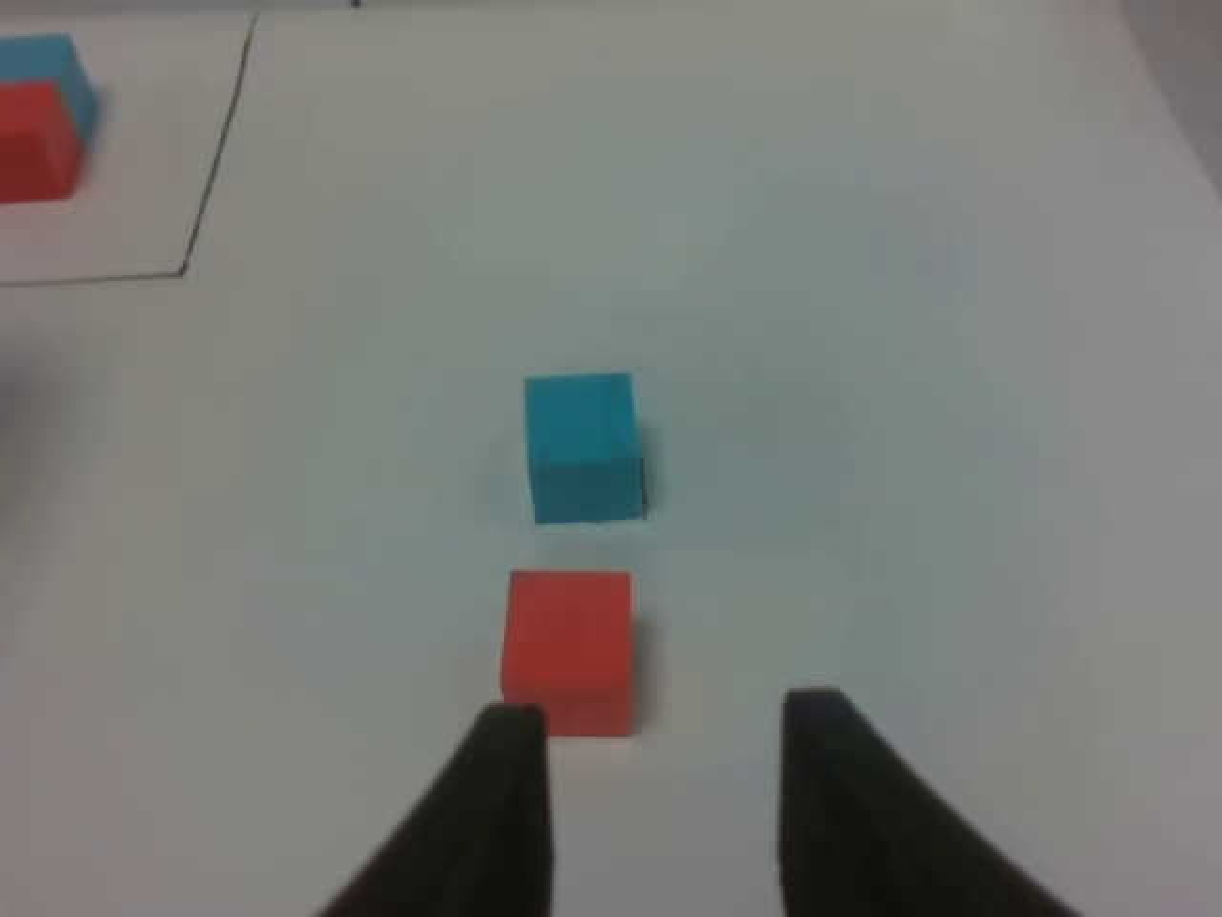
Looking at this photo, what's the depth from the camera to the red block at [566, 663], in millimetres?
363 millimetres
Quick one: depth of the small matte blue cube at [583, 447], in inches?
16.3 inches
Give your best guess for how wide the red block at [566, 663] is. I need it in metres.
0.040 metres
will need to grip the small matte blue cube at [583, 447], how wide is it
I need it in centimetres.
4.1 centimetres
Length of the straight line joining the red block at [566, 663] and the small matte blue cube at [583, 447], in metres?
0.086 metres
